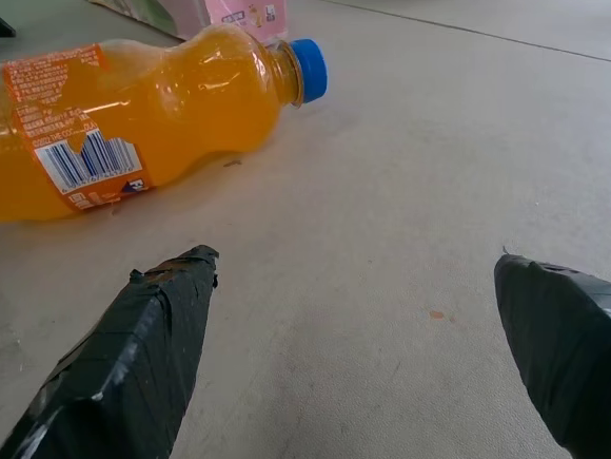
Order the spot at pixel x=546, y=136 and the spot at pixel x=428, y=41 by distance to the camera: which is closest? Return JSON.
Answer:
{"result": "spot at pixel x=546, y=136"}
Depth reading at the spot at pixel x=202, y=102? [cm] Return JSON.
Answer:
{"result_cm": 17.4}
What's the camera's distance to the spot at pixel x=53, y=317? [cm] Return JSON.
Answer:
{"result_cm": 15.1}
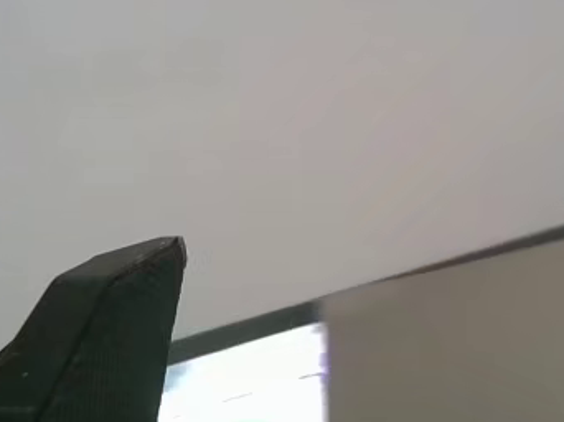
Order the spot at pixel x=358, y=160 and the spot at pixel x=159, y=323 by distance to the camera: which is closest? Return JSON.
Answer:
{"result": "spot at pixel x=159, y=323"}
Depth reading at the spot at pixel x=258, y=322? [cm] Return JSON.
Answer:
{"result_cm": 80.6}
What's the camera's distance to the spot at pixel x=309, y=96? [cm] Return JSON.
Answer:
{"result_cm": 71.1}
